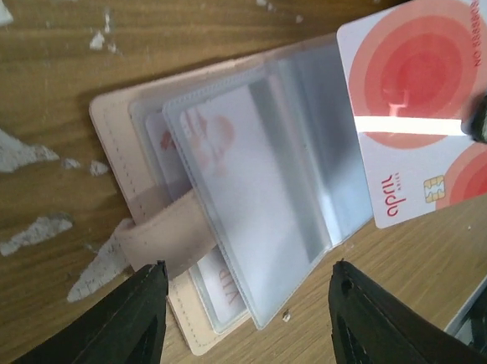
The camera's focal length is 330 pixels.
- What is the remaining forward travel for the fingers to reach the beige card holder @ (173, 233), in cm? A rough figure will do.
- 2cm
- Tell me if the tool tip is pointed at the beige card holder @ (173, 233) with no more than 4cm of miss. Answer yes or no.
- Yes
